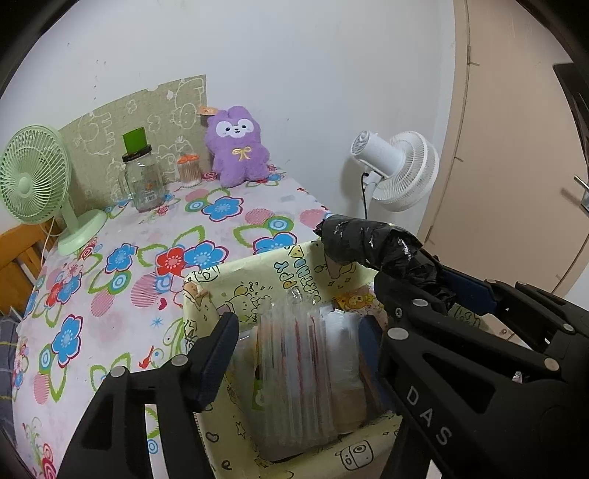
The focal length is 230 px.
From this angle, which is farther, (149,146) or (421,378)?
(149,146)

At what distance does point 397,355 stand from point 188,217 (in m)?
0.431

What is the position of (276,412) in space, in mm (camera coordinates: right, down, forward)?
(-13, 100, 122)

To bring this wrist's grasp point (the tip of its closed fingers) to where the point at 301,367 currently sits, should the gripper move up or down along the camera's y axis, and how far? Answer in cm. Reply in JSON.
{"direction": "down", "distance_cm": 3.8}

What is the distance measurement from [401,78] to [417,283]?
91.4 centimetres

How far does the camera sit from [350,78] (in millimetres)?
552

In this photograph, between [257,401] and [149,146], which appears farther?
[149,146]

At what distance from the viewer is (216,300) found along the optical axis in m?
0.174

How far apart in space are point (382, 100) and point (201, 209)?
0.735m

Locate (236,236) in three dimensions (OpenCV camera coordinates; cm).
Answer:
(-9.6, -3.4, 35.3)

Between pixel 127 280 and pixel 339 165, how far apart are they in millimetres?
740

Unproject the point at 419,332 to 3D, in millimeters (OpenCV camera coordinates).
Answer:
(44, 27, 70)

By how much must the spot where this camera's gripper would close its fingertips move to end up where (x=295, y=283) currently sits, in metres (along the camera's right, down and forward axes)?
(-0.001, -0.013, 0.064)

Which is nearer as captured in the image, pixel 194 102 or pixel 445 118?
pixel 194 102

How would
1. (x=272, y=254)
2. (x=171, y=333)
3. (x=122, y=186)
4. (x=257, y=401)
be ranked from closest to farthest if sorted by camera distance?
(x=257, y=401) < (x=272, y=254) < (x=171, y=333) < (x=122, y=186)

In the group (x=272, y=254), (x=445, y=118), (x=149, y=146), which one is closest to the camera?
(x=272, y=254)

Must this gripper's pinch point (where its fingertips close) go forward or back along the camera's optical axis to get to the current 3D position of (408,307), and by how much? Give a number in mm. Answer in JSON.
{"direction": "back", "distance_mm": 46}

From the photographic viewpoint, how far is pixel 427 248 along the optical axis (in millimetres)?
1205

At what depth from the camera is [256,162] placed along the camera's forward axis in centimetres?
48.4

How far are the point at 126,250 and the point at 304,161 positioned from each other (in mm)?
585

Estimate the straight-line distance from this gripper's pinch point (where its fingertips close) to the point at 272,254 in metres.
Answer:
0.060

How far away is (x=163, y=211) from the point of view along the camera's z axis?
0.424m

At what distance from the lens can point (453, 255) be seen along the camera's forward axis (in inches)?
40.53

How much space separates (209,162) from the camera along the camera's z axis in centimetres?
56.3

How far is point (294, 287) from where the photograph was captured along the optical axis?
0.646 feet

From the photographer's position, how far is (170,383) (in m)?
0.057

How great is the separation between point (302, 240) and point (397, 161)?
0.481 m
